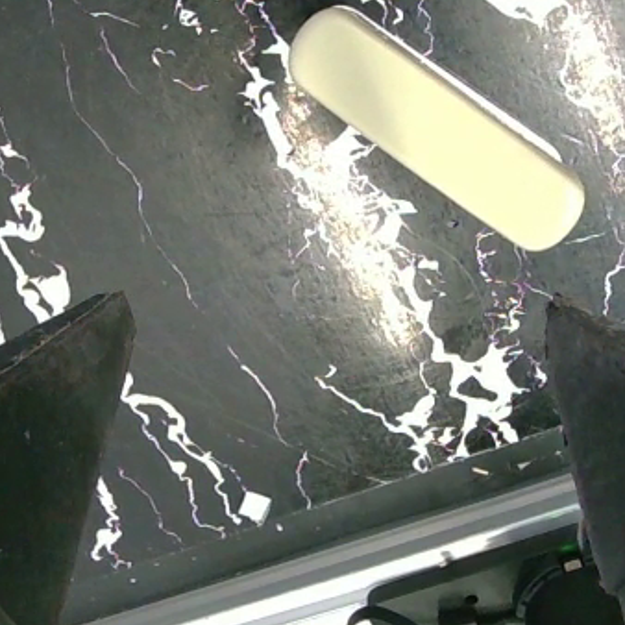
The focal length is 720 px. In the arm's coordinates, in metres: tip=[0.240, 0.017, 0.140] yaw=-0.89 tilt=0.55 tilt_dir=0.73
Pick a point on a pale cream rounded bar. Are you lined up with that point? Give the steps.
Pale cream rounded bar: pixel (404, 102)
Where the gripper would land: (349, 161)
Error right in the image ~ 0.018 m
Error up in the image ~ 0.030 m
Image right, in the arm's axes = (cos(yaw), sin(yaw)) = (cos(-0.89), sin(-0.89)) = (0.629, -0.777)
Image up, in the arm's axes = (-sin(yaw), cos(yaw)) = (0.777, 0.629)
Move = error right * image right + error up * image up = 0.018 * (0.629, -0.777) + 0.030 * (0.777, 0.629) = (0.035, 0.005) m
Goal = tip + move = (0.240, 0.017) + (0.035, 0.005) = (0.275, 0.022) m
Length of the move = sqrt(0.035**2 + 0.005**2) = 0.035 m
Lined up (within 0.02 m)? 0.035 >= 0.02, so no
